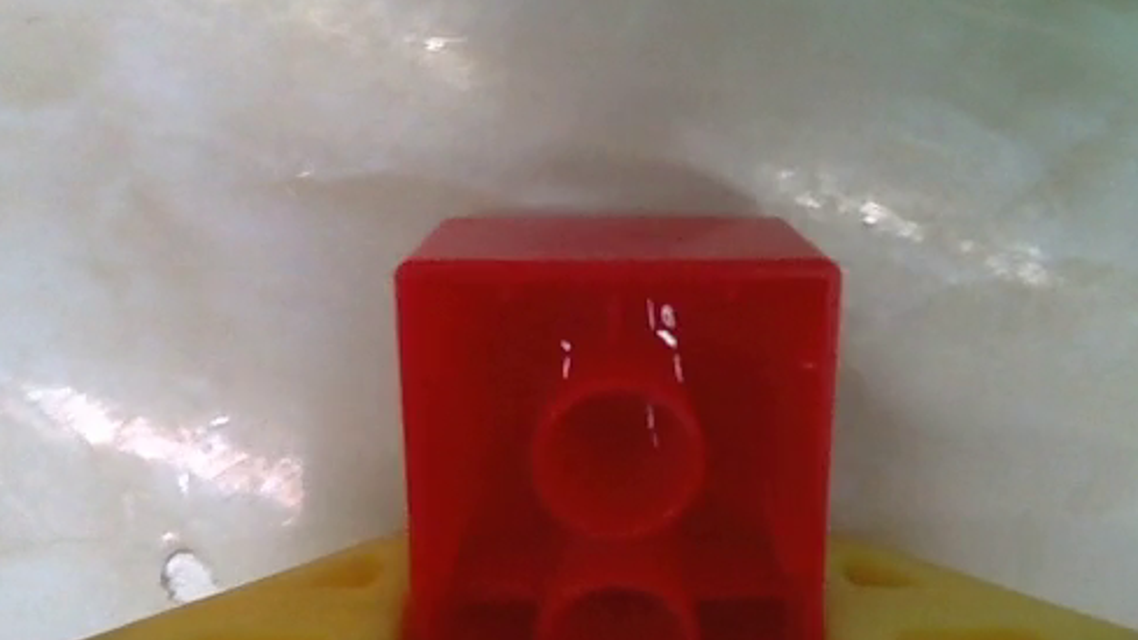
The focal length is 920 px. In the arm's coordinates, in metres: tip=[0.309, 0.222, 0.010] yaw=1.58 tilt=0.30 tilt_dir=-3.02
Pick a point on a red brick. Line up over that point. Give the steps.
Red brick: at (613, 359)
Spot straight below the gripper: (613, 574)
Error right in the picture ≈ 0.000 m
Error up in the picture ≈ 0.029 m
Picture right, in the arm's axes = (cos(yaw), sin(yaw)) = (cos(1.58), sin(1.58)) = (-0.009, 1.000)
Picture up, in the arm's axes = (-sin(yaw), cos(yaw)) = (-1.000, -0.009)
Move = error right × picture right + error up × picture up = 0.000 × (-0.009, 1.000) + 0.029 × (-1.000, -0.009) = (-0.029, 0.000) m
Goal = tip + move = (0.309, 0.222) + (-0.029, 0.000) = (0.280, 0.222) m
Distance to move = √((-0.029)² + 0.000²) = 0.029 m
Lined up before moving (within 0.02 m)? 0.029 ≥ 0.02, so no
